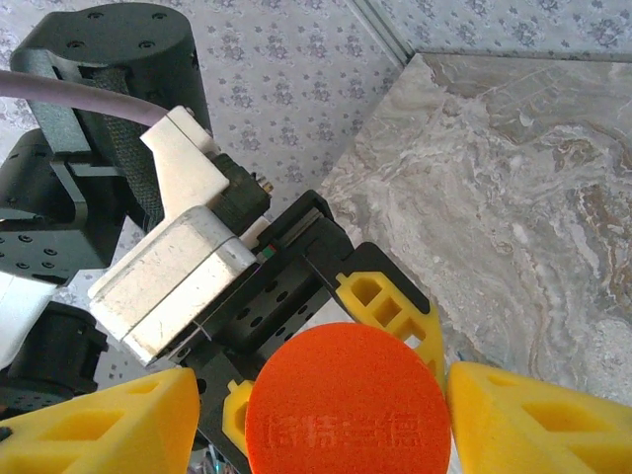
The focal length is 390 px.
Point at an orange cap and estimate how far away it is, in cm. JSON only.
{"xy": [346, 402], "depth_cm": 8.5}
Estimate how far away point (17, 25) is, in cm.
56.6
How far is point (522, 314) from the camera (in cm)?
43.7
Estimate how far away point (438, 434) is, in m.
0.084
